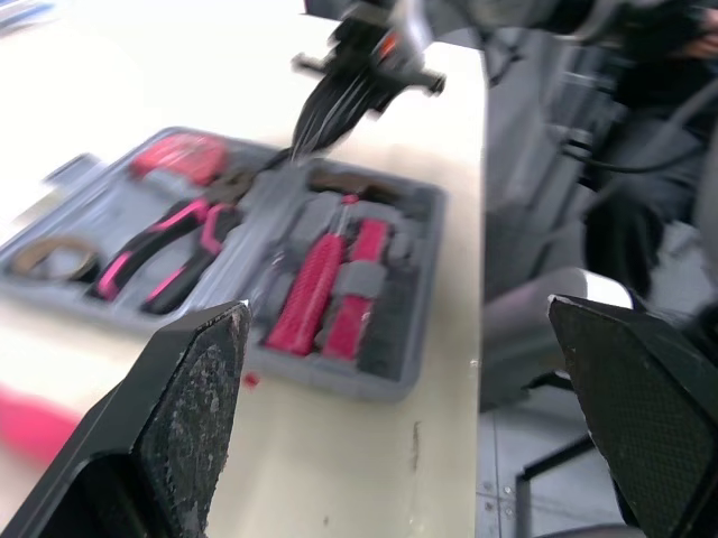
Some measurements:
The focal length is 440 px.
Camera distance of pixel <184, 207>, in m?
0.289 meters

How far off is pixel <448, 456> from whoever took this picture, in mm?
208 millimeters

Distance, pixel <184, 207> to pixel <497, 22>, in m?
0.262 meters

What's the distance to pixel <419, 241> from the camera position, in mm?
303 millimeters

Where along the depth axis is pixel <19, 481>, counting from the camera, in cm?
17.1 centimeters

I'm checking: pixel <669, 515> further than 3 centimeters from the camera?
yes

